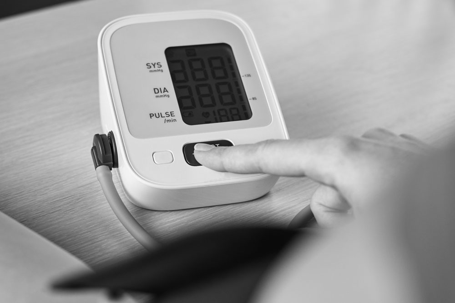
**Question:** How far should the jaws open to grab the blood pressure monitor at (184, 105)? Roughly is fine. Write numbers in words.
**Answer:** ten centimetres

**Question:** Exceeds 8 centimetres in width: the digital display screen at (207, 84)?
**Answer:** no

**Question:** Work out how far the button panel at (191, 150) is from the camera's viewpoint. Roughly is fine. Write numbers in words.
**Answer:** forty-one centimetres

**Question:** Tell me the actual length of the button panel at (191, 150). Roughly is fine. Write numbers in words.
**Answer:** three centimetres

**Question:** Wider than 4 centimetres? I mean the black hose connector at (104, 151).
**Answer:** no

